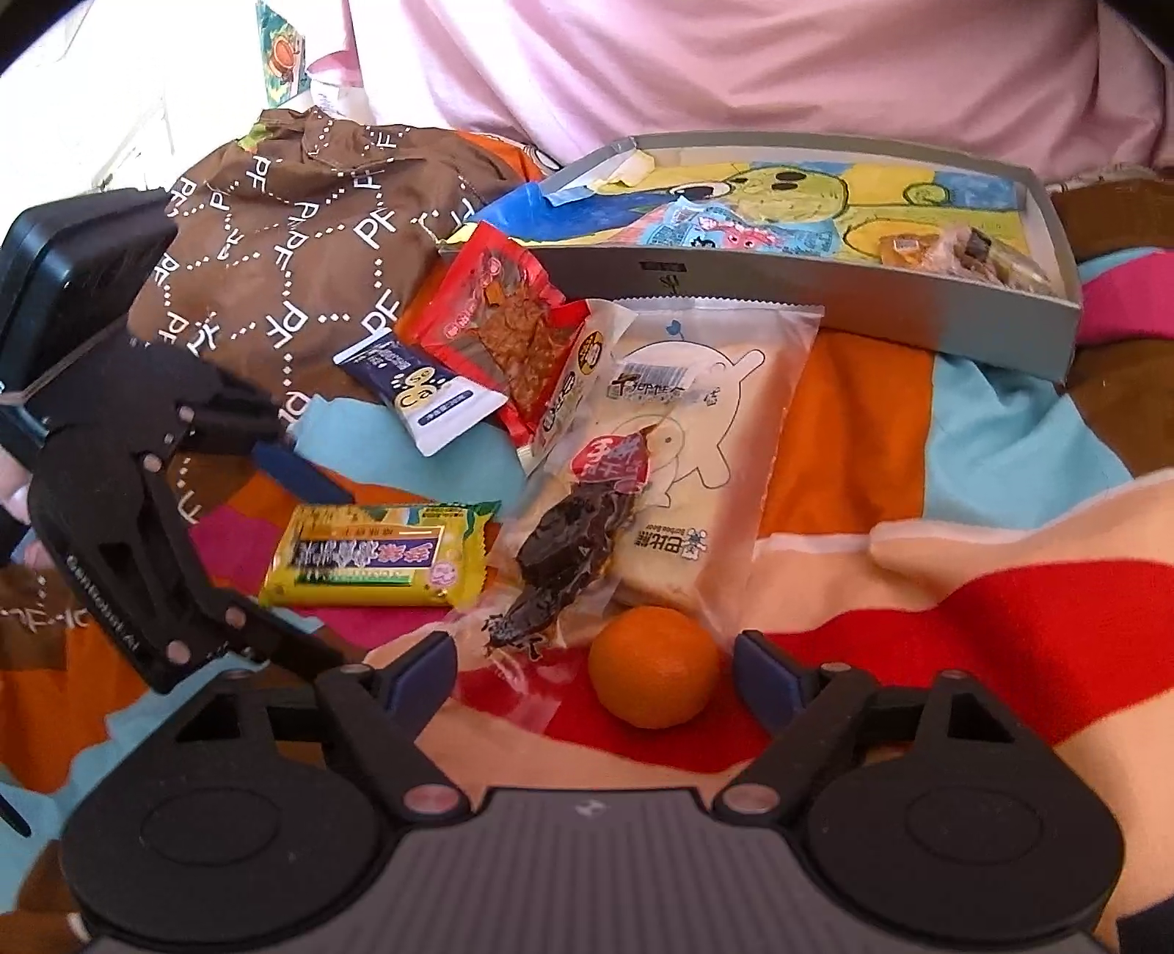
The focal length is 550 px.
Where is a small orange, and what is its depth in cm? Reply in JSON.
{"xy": [652, 668], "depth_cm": 13.7}
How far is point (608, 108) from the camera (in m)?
0.406
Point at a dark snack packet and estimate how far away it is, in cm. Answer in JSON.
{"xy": [573, 557], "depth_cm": 17.5}
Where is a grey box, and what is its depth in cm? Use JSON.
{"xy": [807, 287], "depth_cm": 19.2}
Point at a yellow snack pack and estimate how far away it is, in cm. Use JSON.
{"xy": [374, 553], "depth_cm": 21.4}
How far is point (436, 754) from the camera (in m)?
0.147
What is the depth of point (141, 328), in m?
0.321
